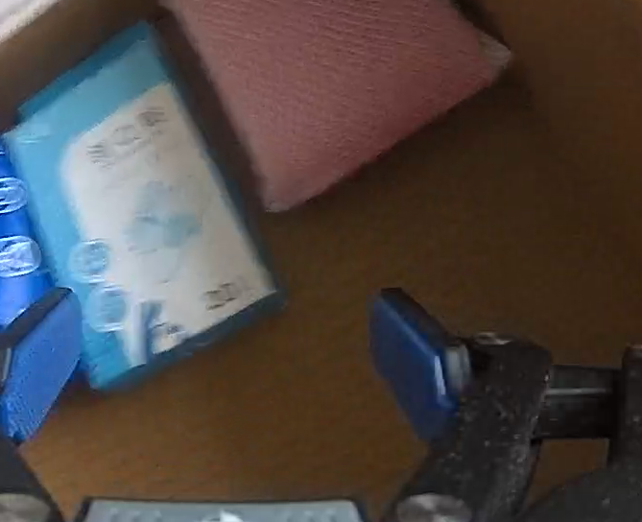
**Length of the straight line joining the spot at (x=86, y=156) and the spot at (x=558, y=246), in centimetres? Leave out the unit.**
15.7

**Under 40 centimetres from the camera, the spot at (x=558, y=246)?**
Yep

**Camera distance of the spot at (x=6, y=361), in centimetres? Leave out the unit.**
8.7

